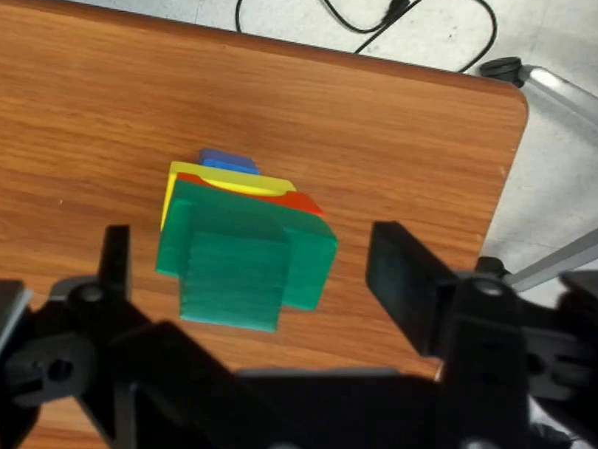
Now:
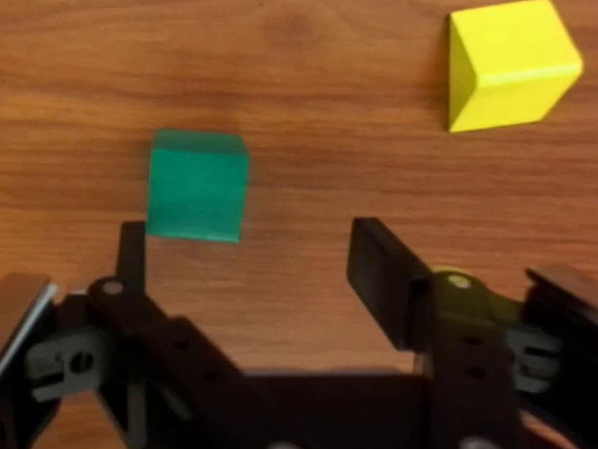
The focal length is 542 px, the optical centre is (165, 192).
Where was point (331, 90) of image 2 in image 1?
out of view
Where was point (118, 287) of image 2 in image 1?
on the gripper
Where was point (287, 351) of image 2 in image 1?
out of view
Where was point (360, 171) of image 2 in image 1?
out of view
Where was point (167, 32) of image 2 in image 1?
out of view
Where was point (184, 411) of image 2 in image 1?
on the gripper
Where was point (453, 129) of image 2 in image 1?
out of view
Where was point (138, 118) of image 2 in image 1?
out of view
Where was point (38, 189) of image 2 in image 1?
out of view
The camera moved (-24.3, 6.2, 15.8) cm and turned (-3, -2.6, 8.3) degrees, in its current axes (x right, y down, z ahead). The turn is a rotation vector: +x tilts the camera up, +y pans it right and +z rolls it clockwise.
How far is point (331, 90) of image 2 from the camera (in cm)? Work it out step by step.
Match in image 1: out of view, so can't triangulate
Estimated depth: about 19.3 cm
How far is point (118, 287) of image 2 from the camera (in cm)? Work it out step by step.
Match in image 1: it moves with the camera, so can't triangulate
Estimated depth: about 12.0 cm
